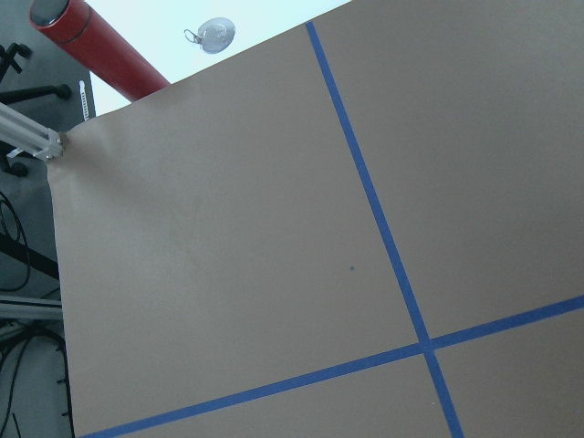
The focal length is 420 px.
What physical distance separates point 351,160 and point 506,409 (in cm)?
27.4

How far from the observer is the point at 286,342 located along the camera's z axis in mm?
429

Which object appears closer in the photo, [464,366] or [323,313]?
[464,366]

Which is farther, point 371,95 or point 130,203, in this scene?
point 130,203

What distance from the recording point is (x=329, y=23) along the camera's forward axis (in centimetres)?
50.7

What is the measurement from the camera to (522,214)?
15.61 inches

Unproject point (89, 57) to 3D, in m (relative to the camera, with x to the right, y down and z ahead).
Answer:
(-0.237, -0.192, 0.495)

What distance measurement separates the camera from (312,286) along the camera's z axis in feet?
1.43

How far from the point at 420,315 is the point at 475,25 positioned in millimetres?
314

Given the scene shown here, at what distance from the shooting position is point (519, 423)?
1.177ft

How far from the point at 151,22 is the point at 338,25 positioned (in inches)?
12.39

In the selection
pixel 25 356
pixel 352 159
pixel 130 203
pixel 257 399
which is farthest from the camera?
pixel 25 356

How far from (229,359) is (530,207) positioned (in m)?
0.33

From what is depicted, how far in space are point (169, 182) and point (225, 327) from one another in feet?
0.62

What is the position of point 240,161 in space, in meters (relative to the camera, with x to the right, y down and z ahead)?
(-0.060, -0.070, 0.495)

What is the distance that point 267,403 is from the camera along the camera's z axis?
0.42 m

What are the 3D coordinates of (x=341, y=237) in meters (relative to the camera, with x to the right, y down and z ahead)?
(0.052, 0.017, 0.439)

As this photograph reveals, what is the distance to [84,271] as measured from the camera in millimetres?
517

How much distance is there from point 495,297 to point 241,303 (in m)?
0.25

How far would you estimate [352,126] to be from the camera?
466mm

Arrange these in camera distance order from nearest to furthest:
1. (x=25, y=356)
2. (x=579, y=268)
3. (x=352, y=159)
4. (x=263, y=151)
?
(x=579, y=268) → (x=352, y=159) → (x=263, y=151) → (x=25, y=356)

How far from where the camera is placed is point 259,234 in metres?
0.47

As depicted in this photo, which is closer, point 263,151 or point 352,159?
point 352,159
